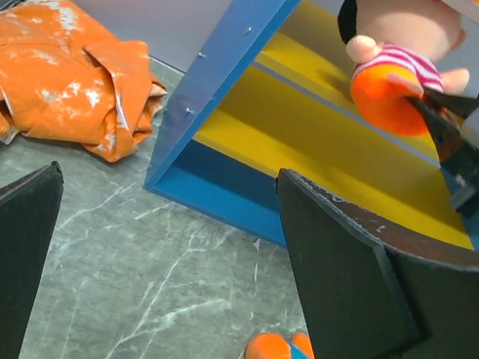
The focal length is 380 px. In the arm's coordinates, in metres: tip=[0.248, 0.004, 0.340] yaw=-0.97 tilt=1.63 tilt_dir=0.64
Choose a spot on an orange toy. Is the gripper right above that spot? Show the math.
Orange toy: at (396, 29)
Where the gripper would land: (18, 358)
Gap right in the image ~ 0.200 m
Gap up in the image ~ 0.214 m
Image right, in the arm's axes = (cos(yaw), sin(yaw)) = (cos(-0.97), sin(-0.97)) = (0.565, -0.825)
Image up, in the arm's axes = (-sin(yaw), cos(yaw)) = (0.825, 0.565)
Move = gap right * image right + gap up * image up = 0.200 * (0.565, -0.825) + 0.214 * (0.825, 0.565) = (0.290, -0.044) m
New position = tip + move = (0.248, 0.004) + (0.290, -0.044) = (0.538, -0.040) m
Length of the move = sqrt(0.290**2 + (-0.044)**2) = 0.293 m
Lined up (within 0.02 m)? 0.293 >= 0.02, so no
